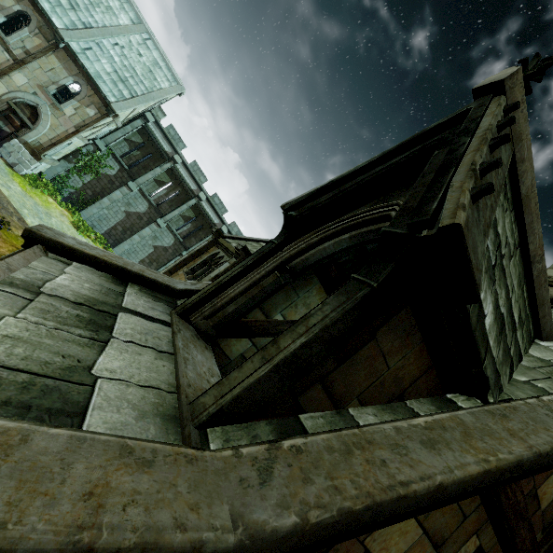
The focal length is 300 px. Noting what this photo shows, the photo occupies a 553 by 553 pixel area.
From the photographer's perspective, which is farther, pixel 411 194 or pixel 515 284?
pixel 515 284

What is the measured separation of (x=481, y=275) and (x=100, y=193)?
2932cm

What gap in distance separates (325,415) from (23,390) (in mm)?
2237

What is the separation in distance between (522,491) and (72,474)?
3.49m

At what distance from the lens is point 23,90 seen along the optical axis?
62.9 ft

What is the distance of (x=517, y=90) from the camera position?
3.90 metres

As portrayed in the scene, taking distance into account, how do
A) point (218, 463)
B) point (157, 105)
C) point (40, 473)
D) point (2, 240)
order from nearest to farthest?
point (40, 473) → point (218, 463) → point (2, 240) → point (157, 105)

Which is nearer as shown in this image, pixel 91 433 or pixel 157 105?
pixel 91 433

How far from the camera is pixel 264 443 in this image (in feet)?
6.57

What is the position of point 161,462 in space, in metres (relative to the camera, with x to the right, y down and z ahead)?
(-0.62, 1.01, 1.61)

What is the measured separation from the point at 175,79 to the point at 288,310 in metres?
27.4

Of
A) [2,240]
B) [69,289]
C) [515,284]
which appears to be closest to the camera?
[69,289]

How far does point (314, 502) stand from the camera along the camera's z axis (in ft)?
5.37

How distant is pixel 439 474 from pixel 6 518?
7.52ft

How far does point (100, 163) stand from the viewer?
995 inches

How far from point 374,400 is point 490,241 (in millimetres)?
2230

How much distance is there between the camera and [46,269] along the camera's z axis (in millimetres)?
3771

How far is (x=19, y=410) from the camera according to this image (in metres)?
1.75

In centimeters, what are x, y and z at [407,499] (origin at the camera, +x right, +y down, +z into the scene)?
(81, 137, 179)

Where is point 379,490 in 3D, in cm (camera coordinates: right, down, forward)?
(62, 130, 176)

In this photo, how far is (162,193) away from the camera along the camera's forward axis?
27.6m

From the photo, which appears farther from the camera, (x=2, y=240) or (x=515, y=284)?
(x=2, y=240)

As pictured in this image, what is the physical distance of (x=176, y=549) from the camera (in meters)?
1.26
